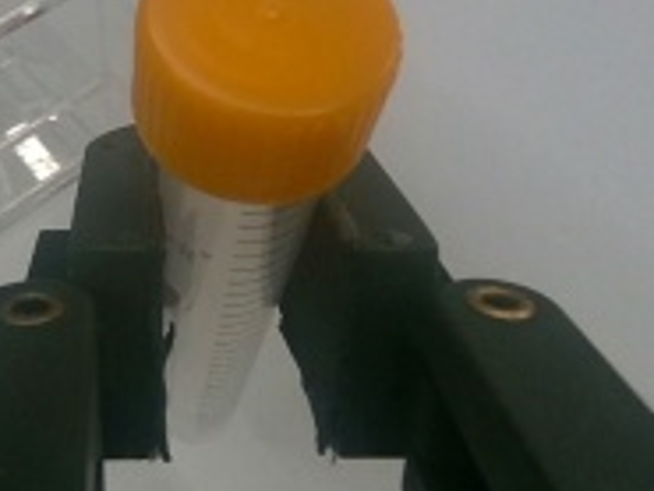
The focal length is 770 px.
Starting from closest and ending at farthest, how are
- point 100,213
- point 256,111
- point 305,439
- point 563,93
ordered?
point 256,111 → point 100,213 → point 305,439 → point 563,93

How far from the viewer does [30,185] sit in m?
0.21

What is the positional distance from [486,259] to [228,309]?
0.474 ft

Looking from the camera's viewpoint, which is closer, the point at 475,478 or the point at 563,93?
the point at 475,478

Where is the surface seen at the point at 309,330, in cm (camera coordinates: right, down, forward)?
(-0.2, 1.0, 9.0)

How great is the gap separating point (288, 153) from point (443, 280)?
0.03 m

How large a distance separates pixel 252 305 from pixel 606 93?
20.5 centimetres

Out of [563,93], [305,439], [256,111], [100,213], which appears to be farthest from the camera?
[563,93]

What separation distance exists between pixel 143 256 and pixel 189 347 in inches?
1.20

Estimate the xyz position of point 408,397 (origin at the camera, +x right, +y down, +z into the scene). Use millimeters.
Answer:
(8, 16, 85)

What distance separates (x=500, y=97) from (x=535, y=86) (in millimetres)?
13

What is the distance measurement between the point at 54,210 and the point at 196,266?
0.14 m

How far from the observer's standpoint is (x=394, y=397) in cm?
8.5

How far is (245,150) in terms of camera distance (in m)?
0.06

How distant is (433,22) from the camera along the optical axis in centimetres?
27.0

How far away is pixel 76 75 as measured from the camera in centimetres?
23.2

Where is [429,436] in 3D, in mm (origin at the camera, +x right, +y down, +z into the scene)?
(10, 19, 81)

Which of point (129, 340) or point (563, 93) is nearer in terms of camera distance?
point (129, 340)

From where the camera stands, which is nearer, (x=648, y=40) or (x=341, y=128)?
(x=341, y=128)

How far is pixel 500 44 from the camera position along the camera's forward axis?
0.27m

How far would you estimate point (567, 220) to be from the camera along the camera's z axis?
24.0cm

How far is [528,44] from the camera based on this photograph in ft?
0.90

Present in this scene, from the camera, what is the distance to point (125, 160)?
0.297 ft
